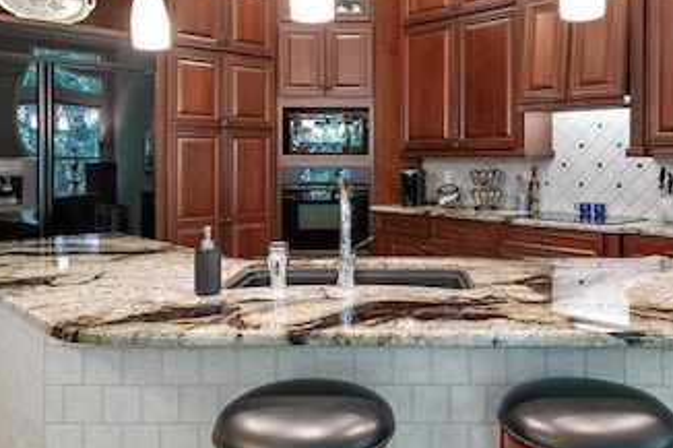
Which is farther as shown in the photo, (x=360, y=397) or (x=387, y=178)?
(x=387, y=178)

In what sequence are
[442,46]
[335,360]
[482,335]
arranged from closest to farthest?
[482,335], [335,360], [442,46]

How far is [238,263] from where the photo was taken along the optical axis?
236 cm

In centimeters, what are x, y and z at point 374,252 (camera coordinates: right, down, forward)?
(29, 19, 474)

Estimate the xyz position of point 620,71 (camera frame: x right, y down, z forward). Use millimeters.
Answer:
(1566, -840, 3395)

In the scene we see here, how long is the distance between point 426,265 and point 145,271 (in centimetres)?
90

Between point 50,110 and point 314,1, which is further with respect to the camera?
point 50,110

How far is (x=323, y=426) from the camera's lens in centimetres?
133

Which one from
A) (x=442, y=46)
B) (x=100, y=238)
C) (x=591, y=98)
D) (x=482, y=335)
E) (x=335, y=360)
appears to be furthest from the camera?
(x=442, y=46)

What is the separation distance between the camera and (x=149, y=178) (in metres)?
4.19

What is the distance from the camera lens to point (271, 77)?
469cm

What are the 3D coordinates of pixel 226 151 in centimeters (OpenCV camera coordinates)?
(-74, -51, 453)

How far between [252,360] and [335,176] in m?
3.16

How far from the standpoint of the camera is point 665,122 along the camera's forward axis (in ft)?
10.7

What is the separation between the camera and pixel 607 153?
3.86m

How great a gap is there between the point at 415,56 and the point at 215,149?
154 centimetres

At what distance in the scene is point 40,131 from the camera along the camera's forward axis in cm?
376

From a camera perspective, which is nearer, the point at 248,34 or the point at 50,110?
the point at 50,110

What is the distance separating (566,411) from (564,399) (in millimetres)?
53

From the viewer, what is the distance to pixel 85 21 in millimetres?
4253

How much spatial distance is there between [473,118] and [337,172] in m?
1.06

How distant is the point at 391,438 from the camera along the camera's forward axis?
4.95 feet

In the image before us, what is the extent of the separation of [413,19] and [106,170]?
7.48 feet
